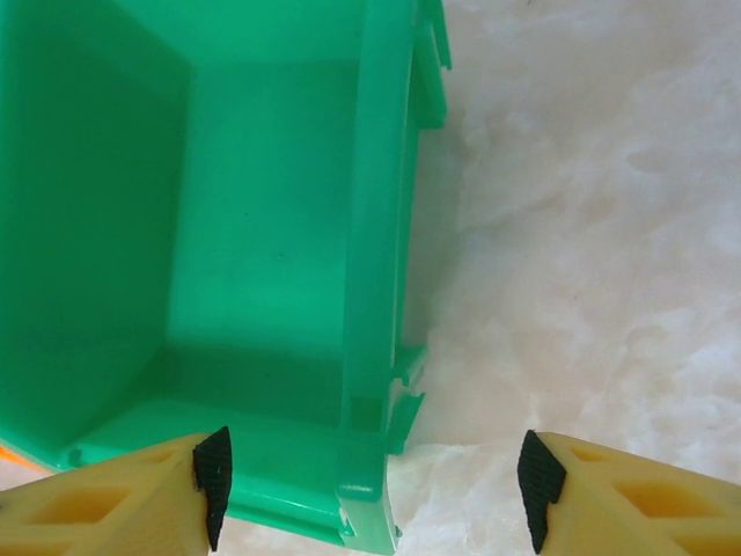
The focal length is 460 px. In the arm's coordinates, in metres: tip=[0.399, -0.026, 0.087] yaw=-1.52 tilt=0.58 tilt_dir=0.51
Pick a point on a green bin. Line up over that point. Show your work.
Green bin: pixel (268, 232)
Where the gripper would land: (374, 454)
Gap right in the picture ≈ -0.064 m
Gap up in the picture ≈ 0.061 m
Picture right, in the arm's axes = (cos(yaw), sin(yaw)) = (cos(-1.52), sin(-1.52)) = (0.051, -0.999)
Picture up, in the arm's axes = (-sin(yaw), cos(yaw)) = (0.999, 0.051)
Move = gap right × picture right + gap up × picture up = -0.064 × (0.051, -0.999) + 0.061 × (0.999, 0.051) = (0.058, 0.067) m
Goal = tip + move = (0.399, -0.026) + (0.058, 0.067) = (0.457, 0.041) m
Distance to move = √(0.058² + 0.067²) = 0.089 m
Lined up before the move (within 0.02 m)? 0.089 ≥ 0.02, so no
